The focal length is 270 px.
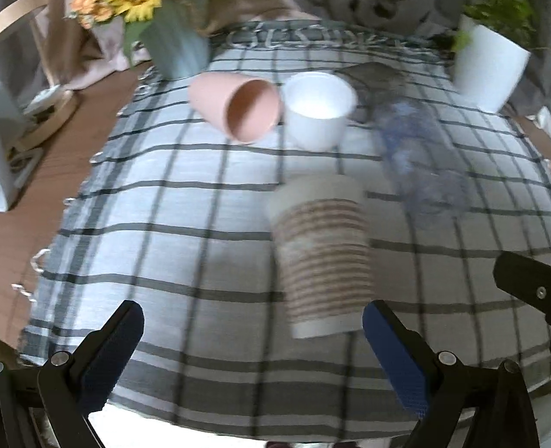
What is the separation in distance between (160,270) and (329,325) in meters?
0.142

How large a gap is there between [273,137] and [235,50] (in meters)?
0.301

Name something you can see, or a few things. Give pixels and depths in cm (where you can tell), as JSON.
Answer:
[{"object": "clear plastic cup", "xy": [421, 157]}, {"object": "sunflower vase", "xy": [177, 40], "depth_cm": 32.3}, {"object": "white plant pot", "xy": [489, 61]}, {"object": "upright white cup", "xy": [319, 109], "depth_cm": 23.0}, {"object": "pink cup", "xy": [239, 105], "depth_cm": 27.4}, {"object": "striped paper cup", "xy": [321, 253], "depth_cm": 15.0}]

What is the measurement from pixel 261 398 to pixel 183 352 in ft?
0.211

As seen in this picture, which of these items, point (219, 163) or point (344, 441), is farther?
point (219, 163)

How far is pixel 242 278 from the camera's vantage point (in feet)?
0.652

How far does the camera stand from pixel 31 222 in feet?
0.803

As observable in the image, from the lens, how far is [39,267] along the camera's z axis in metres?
0.207

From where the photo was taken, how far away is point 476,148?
27.6 cm

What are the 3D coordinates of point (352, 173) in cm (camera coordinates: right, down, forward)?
(7.6, -5.0, 25.2)

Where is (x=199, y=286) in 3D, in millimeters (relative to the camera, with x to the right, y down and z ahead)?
(-58, 48, 196)

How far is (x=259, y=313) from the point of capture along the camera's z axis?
183 millimetres

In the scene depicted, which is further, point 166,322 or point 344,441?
point 166,322

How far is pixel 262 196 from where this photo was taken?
0.240 metres

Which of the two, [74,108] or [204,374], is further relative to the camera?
[74,108]

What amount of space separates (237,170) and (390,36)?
45.7 centimetres

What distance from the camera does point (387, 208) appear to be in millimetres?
229

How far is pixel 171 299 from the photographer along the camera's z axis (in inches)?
7.47
